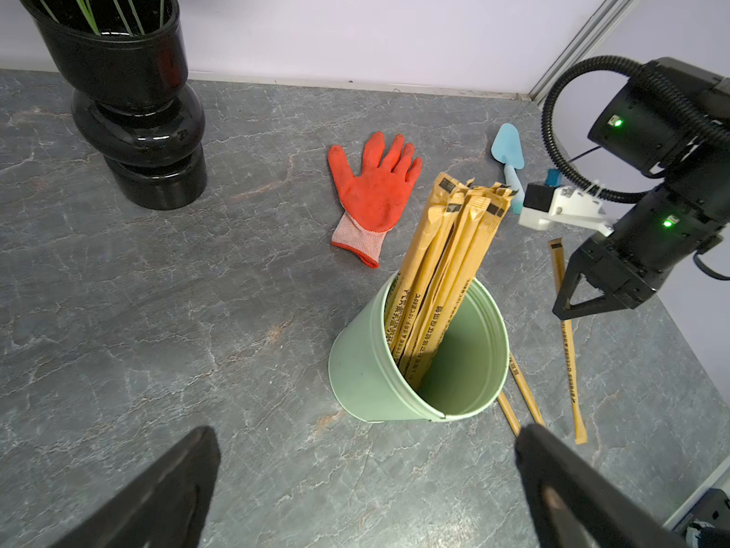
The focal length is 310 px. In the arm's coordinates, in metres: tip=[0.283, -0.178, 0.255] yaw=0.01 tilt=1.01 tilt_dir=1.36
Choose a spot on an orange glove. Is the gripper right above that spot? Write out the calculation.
Orange glove: at (374, 195)
Going straight down, the gripper lands at: (280, 448)
Offset right in the image ≈ 0.094 m
Offset up in the image ≈ 0.294 m
Image right, in the arm's axes = (cos(yaw), sin(yaw)) = (cos(0.01), sin(0.01)) = (1.000, 0.010)
Image up, in the arm's axes = (-sin(yaw), cos(yaw)) = (-0.010, 1.000)
Move = offset right × image right + offset up × image up = 0.094 × (1.000, 0.010) + 0.294 × (-0.010, 1.000) = (0.091, 0.295) m
Target = tip + move = (0.283, -0.178) + (0.091, 0.295) = (0.374, 0.117) m
Length of the move = √(0.091² + 0.295²) = 0.309 m
Lined up (within 0.02 m)? 0.309 ≥ 0.02, so no
